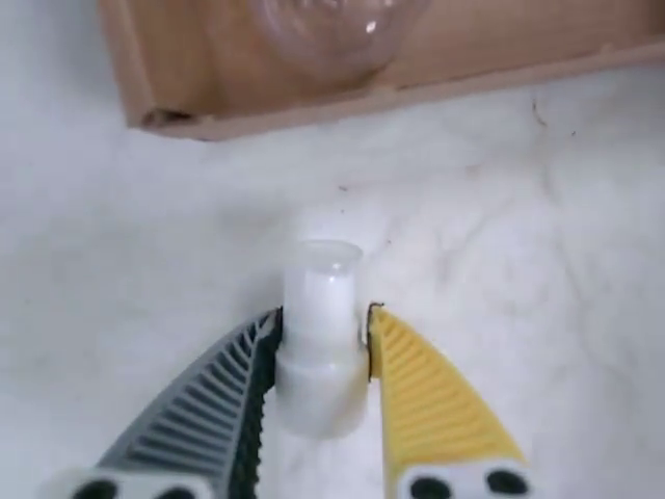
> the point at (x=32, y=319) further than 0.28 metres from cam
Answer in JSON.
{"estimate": false}
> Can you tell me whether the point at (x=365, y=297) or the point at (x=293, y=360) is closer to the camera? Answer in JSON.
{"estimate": "point at (x=293, y=360)"}
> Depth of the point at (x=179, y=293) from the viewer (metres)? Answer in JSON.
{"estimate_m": 0.139}
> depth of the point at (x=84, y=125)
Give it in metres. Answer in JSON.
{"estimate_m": 0.132}
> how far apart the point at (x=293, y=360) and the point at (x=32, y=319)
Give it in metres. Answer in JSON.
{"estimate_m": 0.081}
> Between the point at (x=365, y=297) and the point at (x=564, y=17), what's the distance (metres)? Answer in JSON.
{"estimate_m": 0.100}
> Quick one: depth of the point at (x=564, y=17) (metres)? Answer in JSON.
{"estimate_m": 0.135}
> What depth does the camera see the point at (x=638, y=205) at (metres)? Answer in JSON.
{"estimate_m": 0.146}
